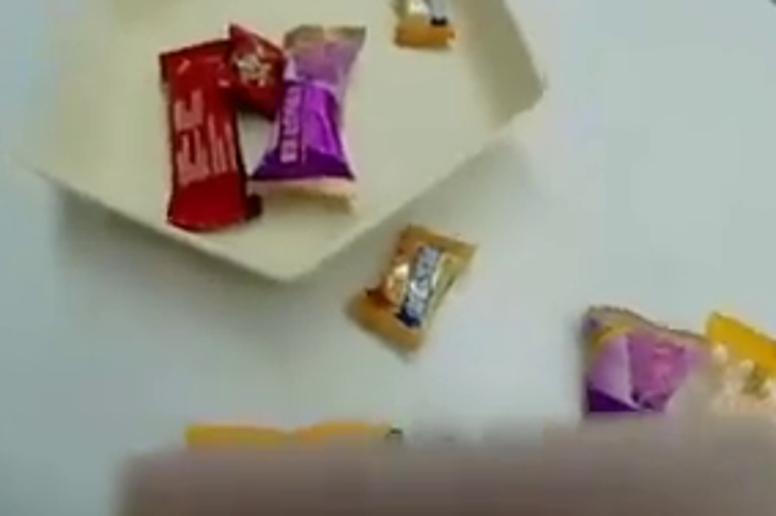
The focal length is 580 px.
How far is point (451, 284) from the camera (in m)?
0.20
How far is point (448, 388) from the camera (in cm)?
17.7
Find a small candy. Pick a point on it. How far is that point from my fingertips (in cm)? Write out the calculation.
Where the fingertips would meet: pixel (517, 418), depth ~ 12.8 cm
Small candy: pixel (396, 308), depth ~ 18.5 cm
Forward = object depth - fingertip depth = 18.5 - 12.8 = 5.7 cm
Right of the fingertips ~ -3.5 cm
Down from the fingertips ~ -1.4 cm
Straight-line distance = sqrt(forward**2 + right**2 + down**2) = sqrt(5.7**2 + (-3.5)**2 + (-1.4)**2) = 6.8 cm
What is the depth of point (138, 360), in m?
0.17
